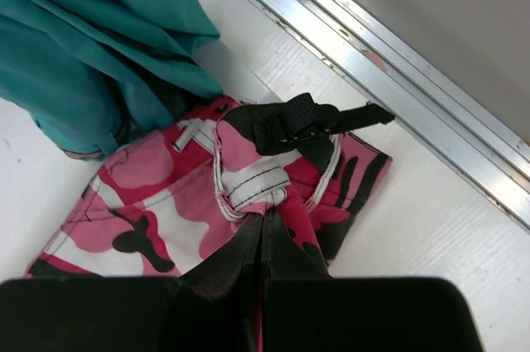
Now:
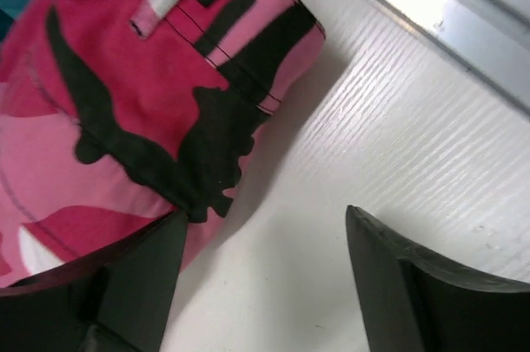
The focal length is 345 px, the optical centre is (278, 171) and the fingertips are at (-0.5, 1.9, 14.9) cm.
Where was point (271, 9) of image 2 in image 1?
[365, 162]
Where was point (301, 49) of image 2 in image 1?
[381, 174]
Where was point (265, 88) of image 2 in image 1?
[364, 203]
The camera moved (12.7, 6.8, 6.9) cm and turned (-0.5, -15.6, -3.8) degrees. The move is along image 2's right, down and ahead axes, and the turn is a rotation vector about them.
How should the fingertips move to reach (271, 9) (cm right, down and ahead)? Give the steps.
Same point in image 1: (365, 162)
Lens distortion: small
Without the rotation = (365, 162) rotated by (0.5, 15.6, 3.8) degrees = (476, 168)
Disparity in x = 476 - 271 = 205 px
Pixels from centre = 476 - 278 = 198 px
Depth = (focal length * move right - pixels from centre * move ahead) / disparity = (345 * 12.7 - 198 * 6.9) / 205 = (4381.5 - 1366.2) / 205 = 3015.3 / 205 = 14.7 cm
Right of the camera = (x - centre x) * depth / focal length = (271 - 278) * 14.7 / 345 = -0.3 cm
Down from the camera = (y - centre y) * depth / focal length = (9 - 171) * 14.7 / 345 = -6.9 cm
From the fingertips = (right, down, depth) - fingertips = (-0.3, -6.9, 14.7) - (-0.5, 1.9, 14.9) = (0.2, -8.8, -0.2) cm
Is that point where the fingertips would close? no
